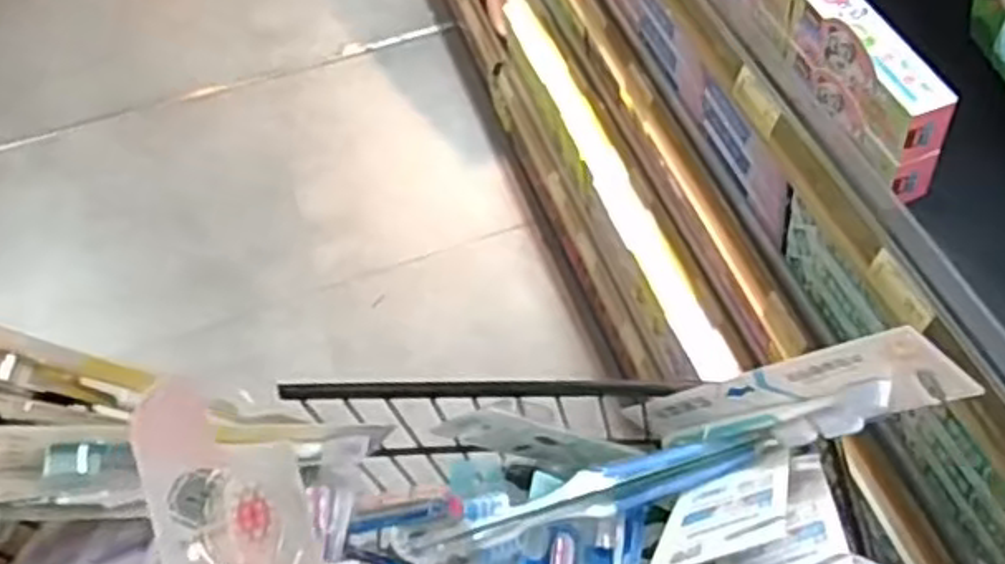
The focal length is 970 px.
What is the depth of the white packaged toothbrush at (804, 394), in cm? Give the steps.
Edge pixels: (660, 444), (950, 357)
Real size parallel to the image plane ≈ 18.8 cm
Size in the image = √((950 - 660)² + (444 - 357)²) = 303 px
Depth = focal length × real size / size in the image = 970 × 18.8 / 303 = 60.2 cm
